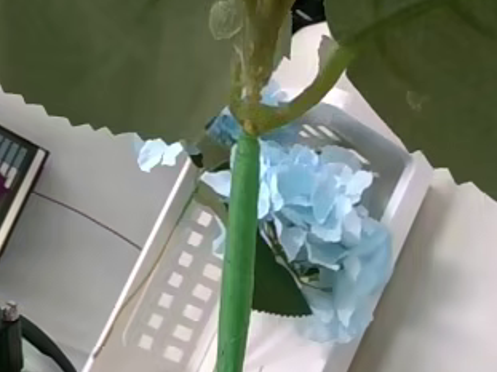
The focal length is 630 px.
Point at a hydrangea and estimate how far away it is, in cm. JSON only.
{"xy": [317, 214], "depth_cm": 44.2}
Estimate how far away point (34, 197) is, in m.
2.05
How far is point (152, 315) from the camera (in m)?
0.70
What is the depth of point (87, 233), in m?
2.13
